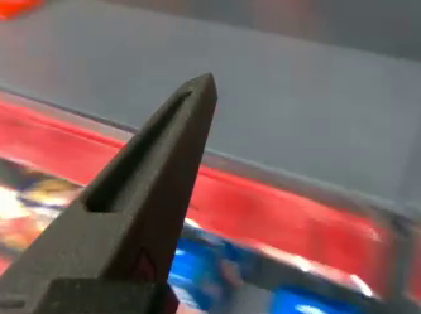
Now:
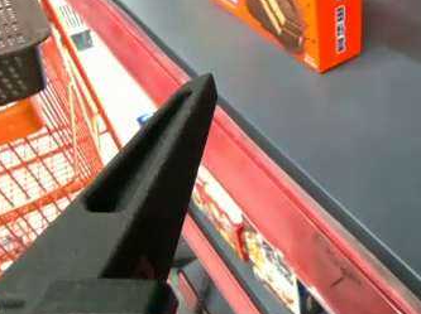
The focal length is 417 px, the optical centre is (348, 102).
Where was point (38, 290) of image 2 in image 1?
on the gripper
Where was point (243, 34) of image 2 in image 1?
out of view
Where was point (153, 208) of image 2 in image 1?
on the gripper
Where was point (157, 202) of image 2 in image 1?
on the gripper
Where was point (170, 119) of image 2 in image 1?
on the gripper
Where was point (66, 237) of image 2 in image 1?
on the gripper
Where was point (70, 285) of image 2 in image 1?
on the gripper
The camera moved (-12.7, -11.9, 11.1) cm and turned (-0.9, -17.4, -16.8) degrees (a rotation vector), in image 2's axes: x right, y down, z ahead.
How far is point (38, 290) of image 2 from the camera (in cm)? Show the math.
In image 1: it moves with the camera, so can't triangulate
Depth ≈ 6.3 cm
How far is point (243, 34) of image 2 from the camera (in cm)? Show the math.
In image 1: out of view, so can't triangulate
Depth ≈ 37.6 cm
